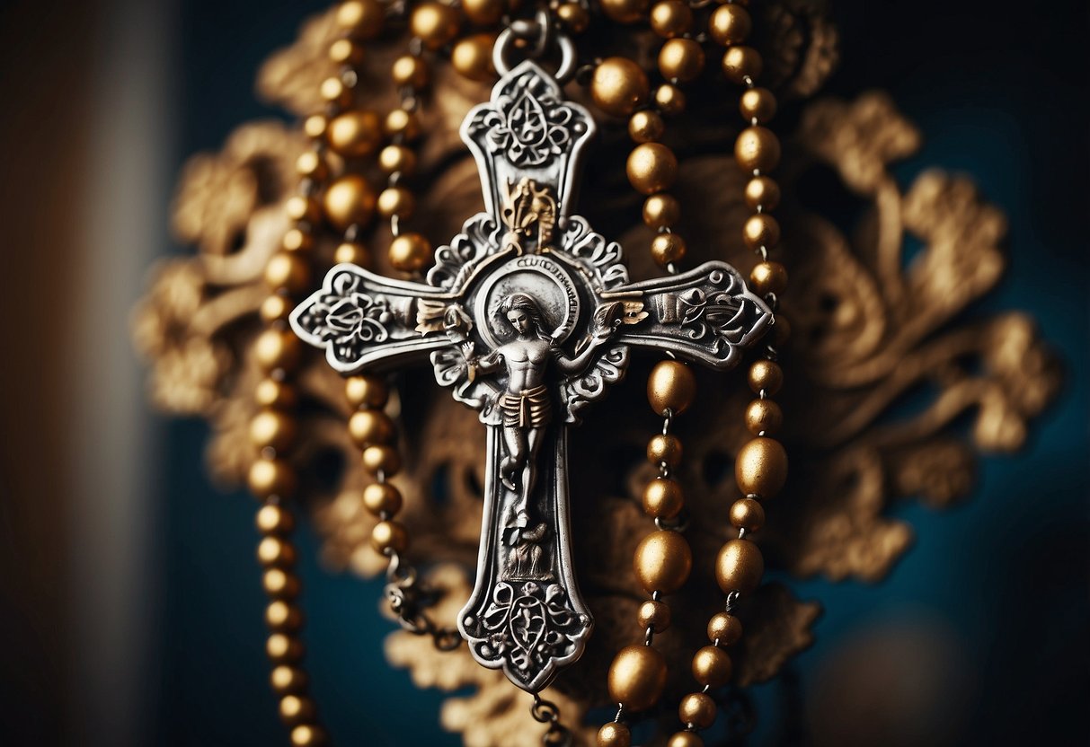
**Set the gripper width for the silver crucifix: how wide is it?
Options: 4.1 cm | 2.6 cm**
4.1 cm

**What's the depth of the silver crucifix in this frame?
Options: 12.6 cm | 25.2 cm**
12.6 cm

